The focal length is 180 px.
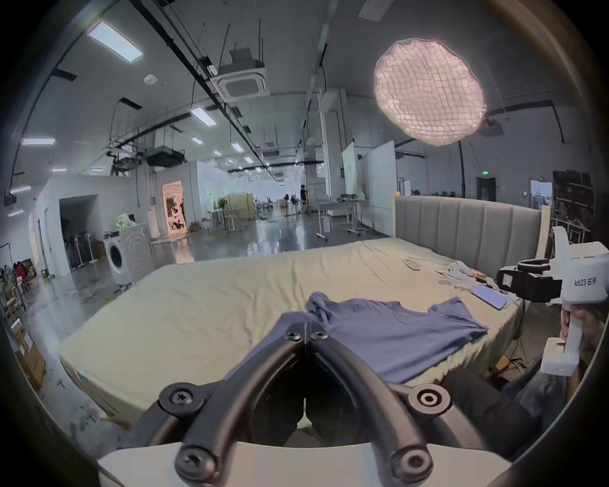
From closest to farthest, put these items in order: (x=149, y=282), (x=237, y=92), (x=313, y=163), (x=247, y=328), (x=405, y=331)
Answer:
1. (x=405, y=331)
2. (x=247, y=328)
3. (x=149, y=282)
4. (x=237, y=92)
5. (x=313, y=163)

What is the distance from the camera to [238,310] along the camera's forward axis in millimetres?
615

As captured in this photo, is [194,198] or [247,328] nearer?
[247,328]

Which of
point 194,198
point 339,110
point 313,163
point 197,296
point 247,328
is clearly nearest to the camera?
point 247,328

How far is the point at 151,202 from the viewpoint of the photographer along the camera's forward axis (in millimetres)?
5870

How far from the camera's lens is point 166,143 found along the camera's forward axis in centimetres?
541.9

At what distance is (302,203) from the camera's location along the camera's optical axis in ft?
24.580

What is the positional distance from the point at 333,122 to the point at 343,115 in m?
0.502

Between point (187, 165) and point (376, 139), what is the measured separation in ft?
28.597

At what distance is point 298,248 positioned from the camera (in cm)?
323.8

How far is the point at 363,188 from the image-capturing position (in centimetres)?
429.0

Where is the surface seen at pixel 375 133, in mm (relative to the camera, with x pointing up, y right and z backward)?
(5396, 3447, -7285)

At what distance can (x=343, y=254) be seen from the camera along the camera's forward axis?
3.758 feet

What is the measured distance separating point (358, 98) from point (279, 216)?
6.322 m

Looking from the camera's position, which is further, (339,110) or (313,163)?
(313,163)

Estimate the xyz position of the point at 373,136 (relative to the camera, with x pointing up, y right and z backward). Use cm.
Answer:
(523.3, 331.8, -736.6)

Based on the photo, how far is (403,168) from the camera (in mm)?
8613

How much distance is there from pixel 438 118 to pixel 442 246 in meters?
0.925

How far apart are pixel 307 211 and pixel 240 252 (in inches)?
187.87

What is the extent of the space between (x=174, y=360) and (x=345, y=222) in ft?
18.281

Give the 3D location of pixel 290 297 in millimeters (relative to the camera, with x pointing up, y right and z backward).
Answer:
(-210, -57, -684)

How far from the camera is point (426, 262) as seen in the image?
0.848 m

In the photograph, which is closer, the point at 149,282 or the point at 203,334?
the point at 203,334
